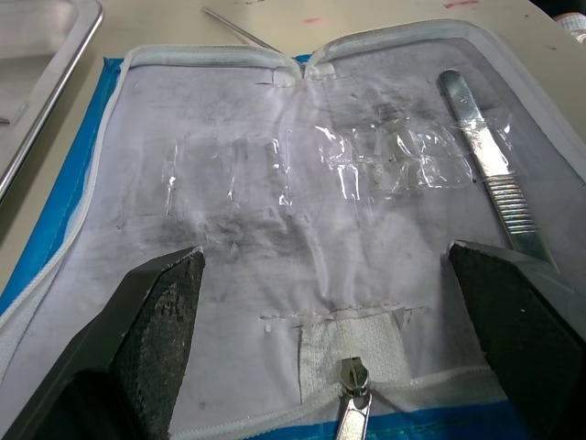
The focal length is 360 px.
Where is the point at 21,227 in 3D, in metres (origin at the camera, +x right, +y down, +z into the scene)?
(-0.097, 0.003, 0.128)

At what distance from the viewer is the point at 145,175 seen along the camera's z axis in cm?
12.4

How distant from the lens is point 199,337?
9.3 centimetres

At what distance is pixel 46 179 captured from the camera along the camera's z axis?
0.142 meters

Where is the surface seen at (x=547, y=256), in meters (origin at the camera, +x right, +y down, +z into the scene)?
(0.067, 0.010, 0.095)

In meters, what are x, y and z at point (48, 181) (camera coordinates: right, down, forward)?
(-0.097, -0.015, 0.141)

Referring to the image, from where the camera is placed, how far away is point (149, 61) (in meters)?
0.170

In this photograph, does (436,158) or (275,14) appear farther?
(275,14)

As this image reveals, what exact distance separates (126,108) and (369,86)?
0.101m

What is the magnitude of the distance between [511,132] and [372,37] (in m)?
0.079

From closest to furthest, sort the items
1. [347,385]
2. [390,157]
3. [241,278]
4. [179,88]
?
[347,385]
[241,278]
[390,157]
[179,88]

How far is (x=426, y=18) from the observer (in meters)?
0.191

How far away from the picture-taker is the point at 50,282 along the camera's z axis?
0.101m

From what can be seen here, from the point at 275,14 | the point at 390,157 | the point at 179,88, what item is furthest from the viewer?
the point at 275,14

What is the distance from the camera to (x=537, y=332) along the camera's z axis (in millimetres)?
66

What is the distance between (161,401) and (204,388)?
1.7 cm

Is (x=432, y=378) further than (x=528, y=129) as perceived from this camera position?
No

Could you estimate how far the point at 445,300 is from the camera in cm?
9.4

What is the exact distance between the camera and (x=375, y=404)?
80 mm

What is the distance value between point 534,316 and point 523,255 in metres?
0.016

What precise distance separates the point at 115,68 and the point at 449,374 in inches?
7.26

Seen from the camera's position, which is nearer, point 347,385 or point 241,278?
point 347,385

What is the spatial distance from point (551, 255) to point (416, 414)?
0.055 m
